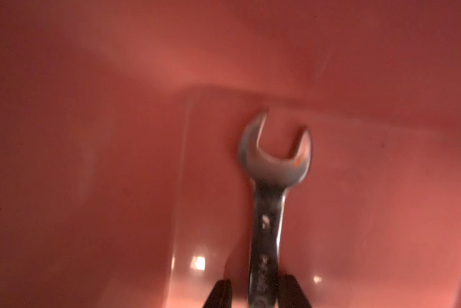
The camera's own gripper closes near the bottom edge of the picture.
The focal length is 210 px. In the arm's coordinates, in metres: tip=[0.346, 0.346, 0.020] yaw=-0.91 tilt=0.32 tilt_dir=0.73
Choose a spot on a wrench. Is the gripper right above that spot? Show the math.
Wrench: pixel (274, 173)
Spot straight below the gripper: (249, 298)
Offset right in the picture ≈ 0.009 m
Offset up in the picture ≈ 0.054 m
Picture right, in the arm's axes = (cos(yaw), sin(yaw)) = (cos(-0.91), sin(-0.91)) = (0.614, -0.790)
Picture up, in the arm's axes = (-sin(yaw), cos(yaw)) = (0.790, 0.614)
Move = offset right × picture right + offset up × picture up = 0.009 × (0.614, -0.790) + 0.054 × (0.790, 0.614) = (0.048, 0.026) m
New position = tip + move = (0.346, 0.346) + (0.048, 0.026) = (0.394, 0.372) m
Distance to move = √(0.048² + 0.026²) = 0.055 m
Lined up (within 0.02 m)? 0.055 ≥ 0.02, so no
